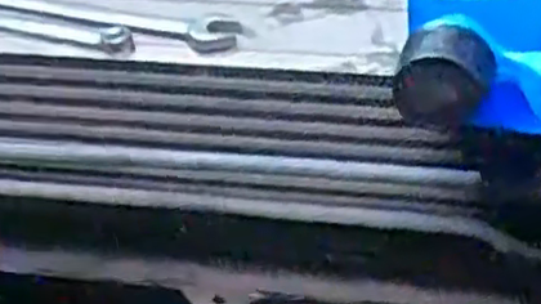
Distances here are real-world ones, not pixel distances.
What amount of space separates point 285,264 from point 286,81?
4.82 inches

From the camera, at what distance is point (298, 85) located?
0.482m

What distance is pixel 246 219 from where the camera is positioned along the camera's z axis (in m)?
0.519

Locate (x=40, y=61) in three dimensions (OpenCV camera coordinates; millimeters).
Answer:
(-127, -50, 506)

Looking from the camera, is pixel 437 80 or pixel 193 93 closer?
pixel 437 80

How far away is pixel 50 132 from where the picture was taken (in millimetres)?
524

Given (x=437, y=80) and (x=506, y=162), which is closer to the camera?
(x=437, y=80)

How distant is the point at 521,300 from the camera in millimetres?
532

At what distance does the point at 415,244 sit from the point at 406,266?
2.0cm

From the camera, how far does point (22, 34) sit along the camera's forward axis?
512mm

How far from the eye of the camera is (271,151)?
50.3 cm

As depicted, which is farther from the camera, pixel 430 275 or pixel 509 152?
pixel 430 275

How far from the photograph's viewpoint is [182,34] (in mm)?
504

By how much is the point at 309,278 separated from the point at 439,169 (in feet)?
0.379

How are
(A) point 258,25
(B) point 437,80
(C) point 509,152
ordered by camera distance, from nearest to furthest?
(B) point 437,80, (C) point 509,152, (A) point 258,25

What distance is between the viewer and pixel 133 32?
0.507 m

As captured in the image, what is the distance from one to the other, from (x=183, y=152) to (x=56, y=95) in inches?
3.11

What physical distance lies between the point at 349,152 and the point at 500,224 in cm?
9.1

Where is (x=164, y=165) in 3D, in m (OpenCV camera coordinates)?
(-0.060, 0.008, 0.516)

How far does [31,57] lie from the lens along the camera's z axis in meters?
0.507

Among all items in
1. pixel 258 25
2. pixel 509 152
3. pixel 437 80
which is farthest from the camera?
pixel 258 25

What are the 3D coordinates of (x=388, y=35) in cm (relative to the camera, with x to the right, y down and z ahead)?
(6.6, -6.5, 50.8)

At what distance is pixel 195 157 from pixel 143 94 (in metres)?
0.045
